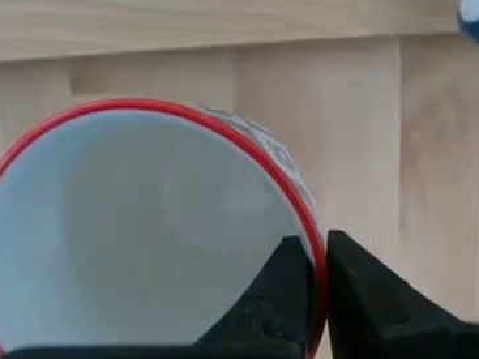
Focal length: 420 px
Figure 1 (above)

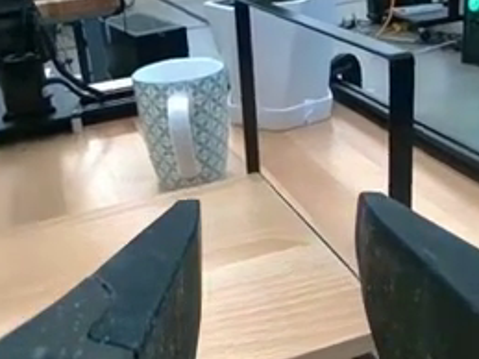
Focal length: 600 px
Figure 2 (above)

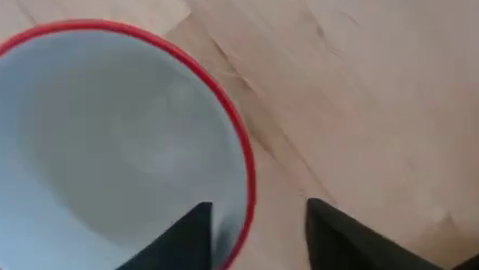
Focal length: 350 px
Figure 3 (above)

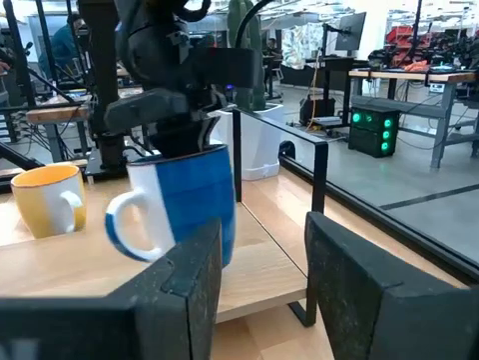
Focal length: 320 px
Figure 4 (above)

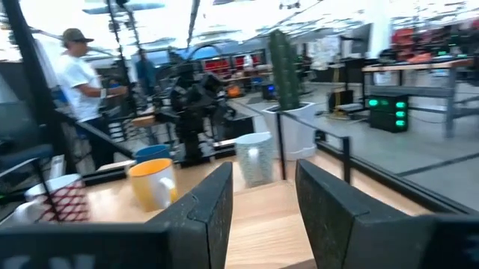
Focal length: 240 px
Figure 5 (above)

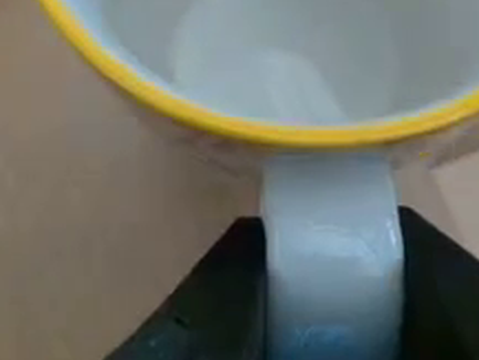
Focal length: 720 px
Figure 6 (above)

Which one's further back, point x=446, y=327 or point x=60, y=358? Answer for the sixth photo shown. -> Point x=60, y=358 is farther.
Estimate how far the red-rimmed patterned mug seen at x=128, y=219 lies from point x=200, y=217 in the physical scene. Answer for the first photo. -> I get 20 mm.
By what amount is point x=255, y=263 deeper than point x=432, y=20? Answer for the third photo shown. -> Depth difference is 29 mm.
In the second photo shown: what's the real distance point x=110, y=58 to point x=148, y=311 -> Straight line: 2384 mm.
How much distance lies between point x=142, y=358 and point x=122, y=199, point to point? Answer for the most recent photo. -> Roughly 140 mm.
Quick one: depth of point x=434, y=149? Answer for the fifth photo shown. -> About 3070 mm.
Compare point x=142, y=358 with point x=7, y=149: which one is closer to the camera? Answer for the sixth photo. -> That's point x=142, y=358.
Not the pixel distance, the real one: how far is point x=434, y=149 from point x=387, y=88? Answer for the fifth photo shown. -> Around 1542 mm, point to point.
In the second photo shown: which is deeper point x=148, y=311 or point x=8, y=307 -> Point x=8, y=307 is further.
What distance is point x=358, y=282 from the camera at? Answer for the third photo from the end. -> Depth: 69 mm.
